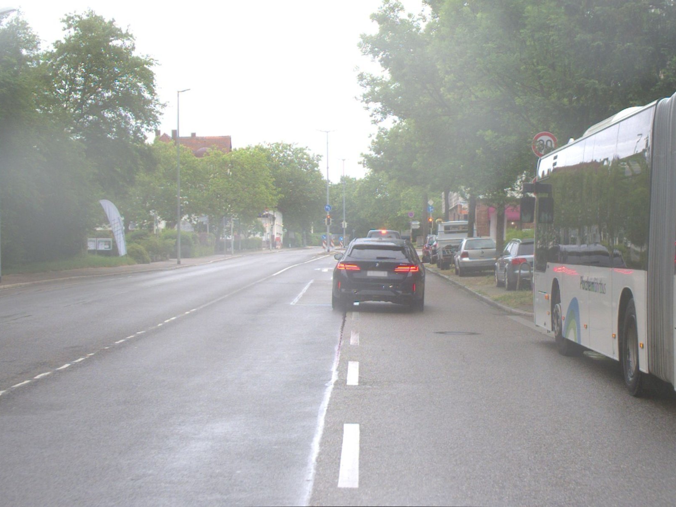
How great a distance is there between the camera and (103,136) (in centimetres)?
7548

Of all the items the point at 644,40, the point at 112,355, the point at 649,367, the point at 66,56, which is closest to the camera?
the point at 649,367

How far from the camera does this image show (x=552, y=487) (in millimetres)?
8604

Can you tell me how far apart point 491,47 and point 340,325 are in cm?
1116

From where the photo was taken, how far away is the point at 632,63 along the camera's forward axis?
28502mm

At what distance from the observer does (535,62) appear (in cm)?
3313

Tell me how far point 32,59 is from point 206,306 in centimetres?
3449

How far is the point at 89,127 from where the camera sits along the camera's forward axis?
71860 mm

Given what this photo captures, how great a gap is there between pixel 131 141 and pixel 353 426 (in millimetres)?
64128

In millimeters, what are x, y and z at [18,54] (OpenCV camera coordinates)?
(-13707, -8495, 62303)

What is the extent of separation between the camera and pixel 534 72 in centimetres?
3530

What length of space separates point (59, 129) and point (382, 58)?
852 inches

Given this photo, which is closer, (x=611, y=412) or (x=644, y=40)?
(x=611, y=412)

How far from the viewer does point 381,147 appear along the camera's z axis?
71.9m

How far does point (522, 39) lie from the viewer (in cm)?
3560

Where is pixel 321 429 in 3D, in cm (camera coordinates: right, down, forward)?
(-13, 135, 1116)

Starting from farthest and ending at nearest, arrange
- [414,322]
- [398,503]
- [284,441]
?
1. [414,322]
2. [284,441]
3. [398,503]

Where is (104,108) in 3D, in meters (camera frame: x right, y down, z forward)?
(-11.51, -7.07, 71.36)

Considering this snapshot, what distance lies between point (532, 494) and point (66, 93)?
197ft

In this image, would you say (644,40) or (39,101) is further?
(39,101)

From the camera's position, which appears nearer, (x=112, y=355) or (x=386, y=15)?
(x=112, y=355)

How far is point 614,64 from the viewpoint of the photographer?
28.6 meters

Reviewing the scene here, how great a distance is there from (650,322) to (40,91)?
51.5 metres
